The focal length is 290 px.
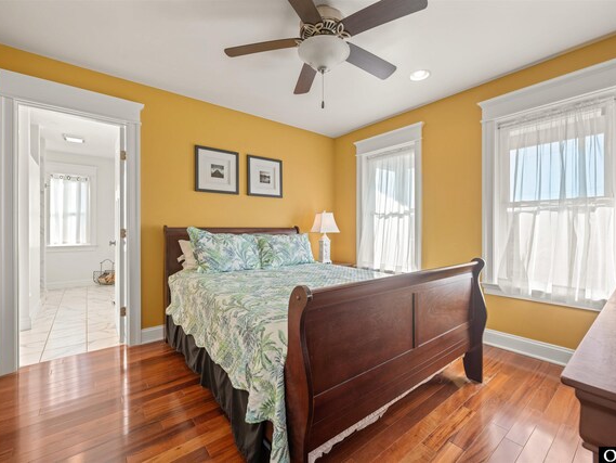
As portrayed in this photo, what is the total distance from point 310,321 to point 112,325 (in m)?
3.16

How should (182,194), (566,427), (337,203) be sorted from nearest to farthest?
1. (566,427)
2. (182,194)
3. (337,203)

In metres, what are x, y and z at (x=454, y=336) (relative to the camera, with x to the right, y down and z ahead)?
(1.00, 0.72, 1.98)

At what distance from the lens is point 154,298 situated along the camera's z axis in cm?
292

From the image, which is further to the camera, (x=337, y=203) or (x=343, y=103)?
(x=337, y=203)

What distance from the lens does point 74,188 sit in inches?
214

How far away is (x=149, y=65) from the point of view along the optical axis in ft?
8.30

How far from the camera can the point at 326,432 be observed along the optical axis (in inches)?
49.1

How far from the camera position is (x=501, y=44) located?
2253 millimetres

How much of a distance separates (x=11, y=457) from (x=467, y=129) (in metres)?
4.08

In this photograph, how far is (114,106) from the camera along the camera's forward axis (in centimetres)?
267

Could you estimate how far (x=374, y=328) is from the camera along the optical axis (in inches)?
58.2

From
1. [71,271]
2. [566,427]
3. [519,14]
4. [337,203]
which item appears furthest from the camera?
[71,271]

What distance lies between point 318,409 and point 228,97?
120 inches

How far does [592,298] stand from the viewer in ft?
7.41

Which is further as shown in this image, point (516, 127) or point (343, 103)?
point (343, 103)

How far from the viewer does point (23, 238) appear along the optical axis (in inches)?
115

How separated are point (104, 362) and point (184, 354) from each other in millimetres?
674

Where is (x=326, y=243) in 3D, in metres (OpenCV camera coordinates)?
(0.25, 0.17, 3.97)

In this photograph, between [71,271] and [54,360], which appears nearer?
[54,360]

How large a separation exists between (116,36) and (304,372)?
265 centimetres

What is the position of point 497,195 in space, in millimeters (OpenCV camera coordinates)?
(1802, -338, 2772)

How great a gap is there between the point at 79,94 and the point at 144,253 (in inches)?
58.7
